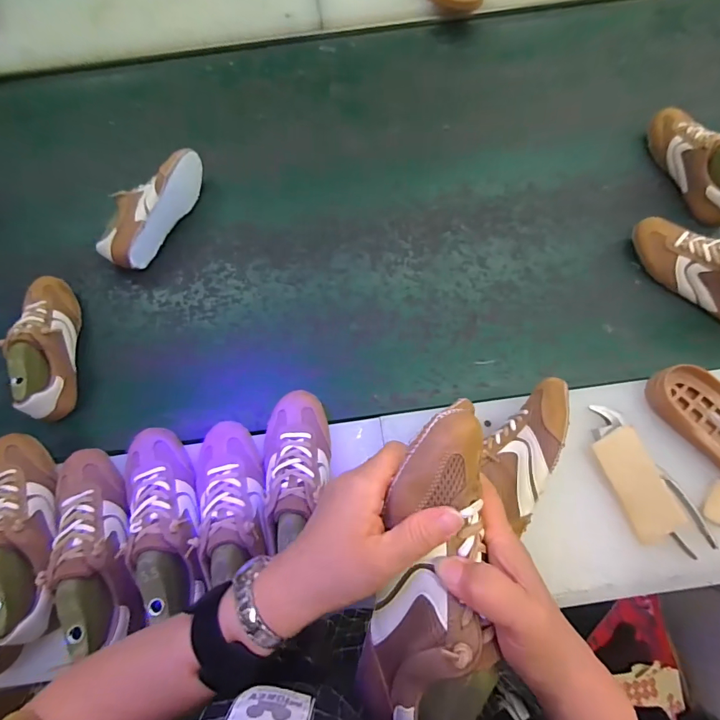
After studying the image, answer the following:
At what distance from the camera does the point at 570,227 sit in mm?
694

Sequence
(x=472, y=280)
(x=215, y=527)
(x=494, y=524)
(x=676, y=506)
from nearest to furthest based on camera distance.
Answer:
(x=494, y=524) → (x=215, y=527) → (x=676, y=506) → (x=472, y=280)

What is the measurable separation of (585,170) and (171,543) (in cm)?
88.1

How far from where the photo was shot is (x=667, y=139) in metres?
0.706

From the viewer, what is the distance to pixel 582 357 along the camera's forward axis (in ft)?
1.982

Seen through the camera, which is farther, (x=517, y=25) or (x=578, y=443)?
(x=517, y=25)

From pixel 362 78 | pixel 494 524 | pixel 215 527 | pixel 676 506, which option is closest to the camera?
pixel 494 524

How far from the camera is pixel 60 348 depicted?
597 mm

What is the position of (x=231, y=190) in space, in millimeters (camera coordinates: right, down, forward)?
(-239, -314, 740)

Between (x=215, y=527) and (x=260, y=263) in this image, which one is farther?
(x=260, y=263)

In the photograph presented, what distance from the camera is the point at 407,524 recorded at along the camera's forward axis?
246 mm

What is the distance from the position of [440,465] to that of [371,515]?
0.176 ft

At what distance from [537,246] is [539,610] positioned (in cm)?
60.1

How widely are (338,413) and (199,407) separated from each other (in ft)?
0.684

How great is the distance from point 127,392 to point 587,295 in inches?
28.87

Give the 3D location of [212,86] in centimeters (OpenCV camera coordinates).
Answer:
(-31.6, -58.4, 85.1)

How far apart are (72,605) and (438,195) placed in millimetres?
758

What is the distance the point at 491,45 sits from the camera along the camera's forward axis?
2.846 feet

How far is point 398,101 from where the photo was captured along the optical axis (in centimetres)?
80.9

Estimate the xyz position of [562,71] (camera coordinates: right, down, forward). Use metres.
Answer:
(0.427, -0.609, 0.843)

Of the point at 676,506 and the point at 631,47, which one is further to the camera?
the point at 631,47

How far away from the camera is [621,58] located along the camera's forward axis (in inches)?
33.50

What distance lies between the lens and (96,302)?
648 millimetres
